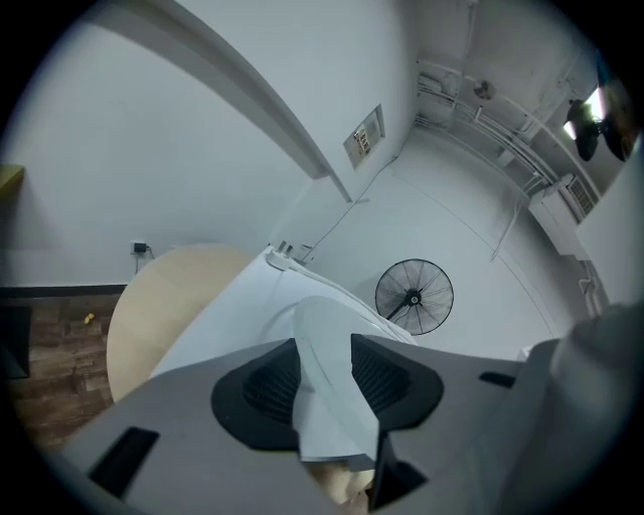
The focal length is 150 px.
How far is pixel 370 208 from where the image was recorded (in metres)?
1.810

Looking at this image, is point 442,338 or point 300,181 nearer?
point 300,181

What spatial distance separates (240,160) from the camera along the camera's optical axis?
74.9 centimetres

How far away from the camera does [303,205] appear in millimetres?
1371

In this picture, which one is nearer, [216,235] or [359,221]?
[216,235]

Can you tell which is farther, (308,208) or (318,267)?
(318,267)

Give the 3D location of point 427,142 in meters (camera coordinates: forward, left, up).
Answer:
(1.511, -1.404, 1.615)

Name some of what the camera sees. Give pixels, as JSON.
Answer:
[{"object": "plate", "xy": [325, 338]}]

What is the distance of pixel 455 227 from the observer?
142.7cm

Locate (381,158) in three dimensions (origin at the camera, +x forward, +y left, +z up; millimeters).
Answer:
(1576, -707, 1248)

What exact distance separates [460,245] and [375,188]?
1243 mm

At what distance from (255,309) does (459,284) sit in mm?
2059

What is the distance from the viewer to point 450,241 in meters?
1.449

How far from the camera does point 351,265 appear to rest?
6.121 ft

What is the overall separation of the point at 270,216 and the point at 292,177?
386 millimetres

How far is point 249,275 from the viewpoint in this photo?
17.1 centimetres

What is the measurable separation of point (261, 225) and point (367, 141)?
52.21 inches

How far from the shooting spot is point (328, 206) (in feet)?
5.344
